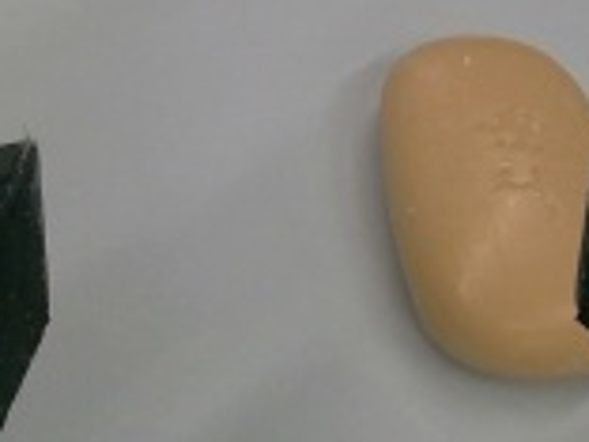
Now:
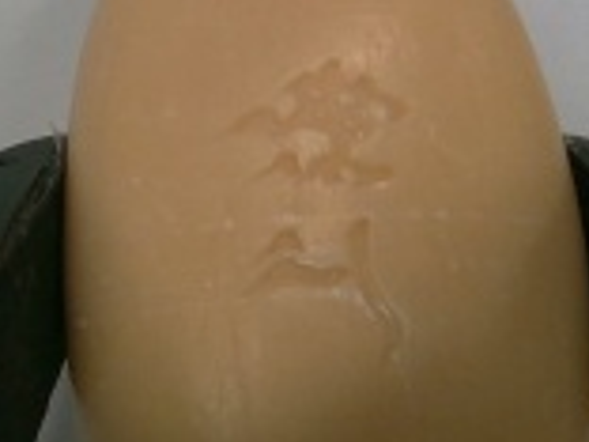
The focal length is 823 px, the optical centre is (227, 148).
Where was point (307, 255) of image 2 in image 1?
[513, 192]
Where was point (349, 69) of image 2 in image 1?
[527, 116]
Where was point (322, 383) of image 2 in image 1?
[524, 247]
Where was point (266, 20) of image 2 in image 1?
[484, 92]
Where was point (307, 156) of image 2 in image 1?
[510, 151]
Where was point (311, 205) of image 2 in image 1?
[514, 172]
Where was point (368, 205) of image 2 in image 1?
[540, 175]
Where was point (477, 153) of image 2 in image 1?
out of view
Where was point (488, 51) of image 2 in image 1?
out of view
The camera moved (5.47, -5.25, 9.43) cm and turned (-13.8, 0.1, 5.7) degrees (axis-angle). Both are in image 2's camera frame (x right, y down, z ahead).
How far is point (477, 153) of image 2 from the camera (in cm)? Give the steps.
Same point in image 1: out of view, so can't triangulate
Depth ≈ 8.0 cm
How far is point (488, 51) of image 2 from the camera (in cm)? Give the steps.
Same point in image 1: out of view, so can't triangulate
Depth ≈ 8.6 cm
